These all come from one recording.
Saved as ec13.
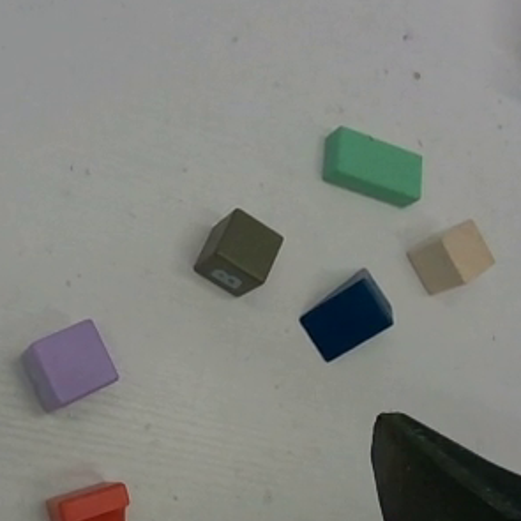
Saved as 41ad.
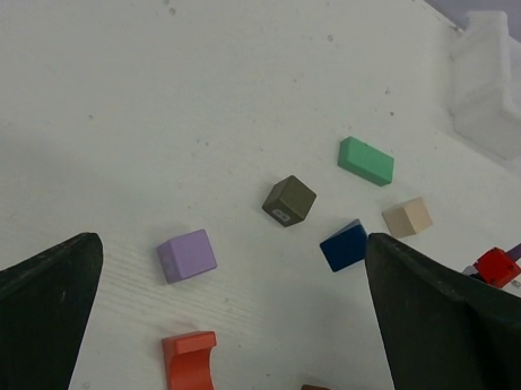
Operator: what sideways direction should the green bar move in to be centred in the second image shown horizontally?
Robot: Left
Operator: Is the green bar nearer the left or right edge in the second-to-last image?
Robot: Right
